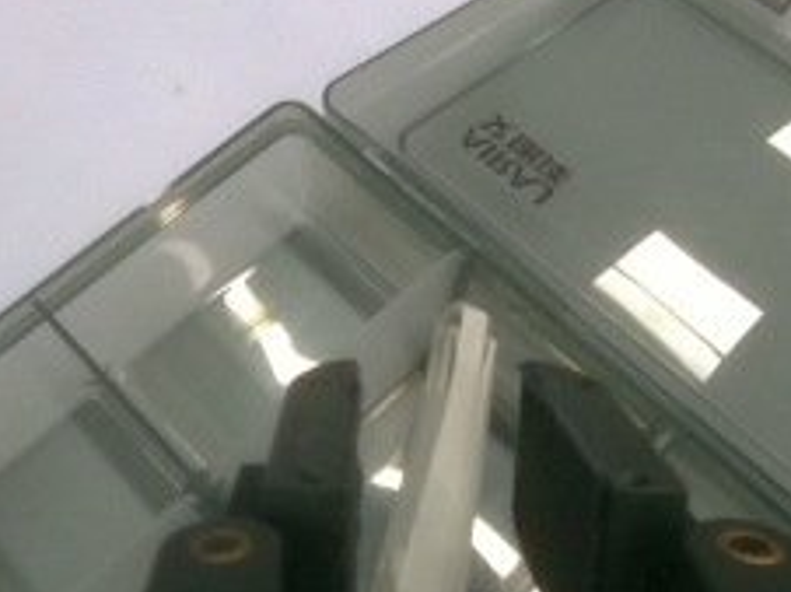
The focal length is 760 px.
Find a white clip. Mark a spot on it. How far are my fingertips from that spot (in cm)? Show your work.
Where the fingertips would meet: at (429, 415), depth ≈ 11.2 cm
White clip: at (432, 492), depth ≈ 14.1 cm
Ahead = object depth − fingertip depth = 14.1 − 11.2 = 2.9 cm
Right of the fingertips ≈ 0.3 cm
Down from the fingertips ≈ 1.6 cm
Distance = √(ahead² + right² + down²) = √(2.9² + 0.3² + 1.6²) = 3.3 cm
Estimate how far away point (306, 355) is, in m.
0.18
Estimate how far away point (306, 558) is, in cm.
7.4
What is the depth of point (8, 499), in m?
0.16
